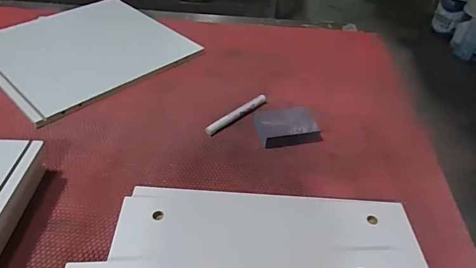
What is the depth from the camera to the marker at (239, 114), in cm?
68.6
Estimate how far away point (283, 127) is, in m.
0.645
